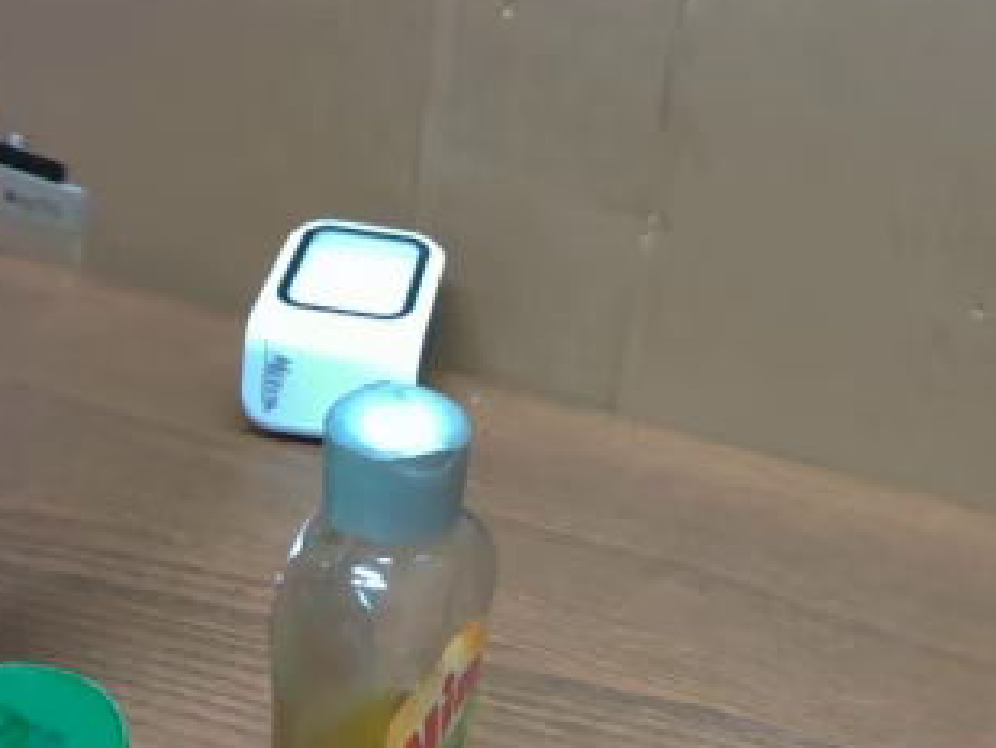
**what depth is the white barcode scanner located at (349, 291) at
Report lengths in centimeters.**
roughly 56.3 cm

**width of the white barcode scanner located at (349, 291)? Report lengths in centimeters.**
roughly 8.9 cm

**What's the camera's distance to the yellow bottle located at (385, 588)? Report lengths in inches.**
roughly 8.7 in

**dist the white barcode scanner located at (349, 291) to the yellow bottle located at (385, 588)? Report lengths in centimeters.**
roughly 37.4 cm

